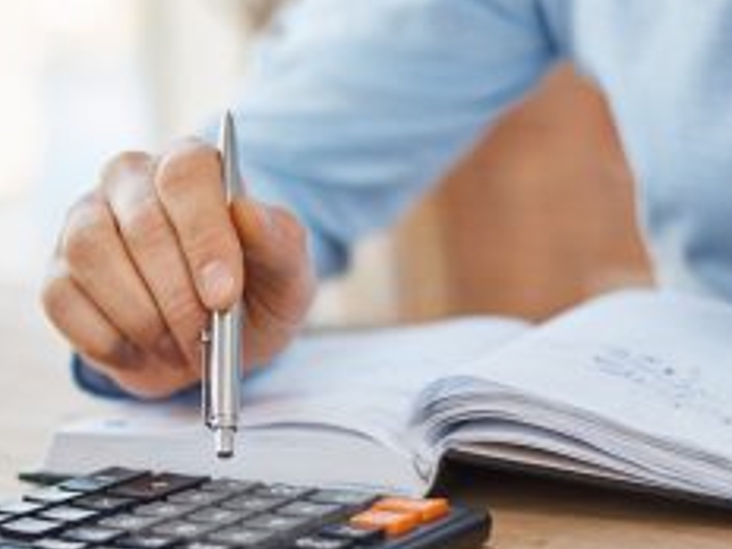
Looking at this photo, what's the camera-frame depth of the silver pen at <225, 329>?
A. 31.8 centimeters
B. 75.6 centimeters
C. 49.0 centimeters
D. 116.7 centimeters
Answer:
D.
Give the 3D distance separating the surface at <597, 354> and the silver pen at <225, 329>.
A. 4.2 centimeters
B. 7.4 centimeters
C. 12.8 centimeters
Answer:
C.
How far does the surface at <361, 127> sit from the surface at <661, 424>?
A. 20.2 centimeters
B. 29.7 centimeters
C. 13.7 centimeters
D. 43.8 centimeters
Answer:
D.
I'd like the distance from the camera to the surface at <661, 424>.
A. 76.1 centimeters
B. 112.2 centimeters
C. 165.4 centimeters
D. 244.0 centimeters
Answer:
B.
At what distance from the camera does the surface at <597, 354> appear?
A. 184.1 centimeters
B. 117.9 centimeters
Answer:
B.
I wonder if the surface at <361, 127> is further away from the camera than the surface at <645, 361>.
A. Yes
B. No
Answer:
A.
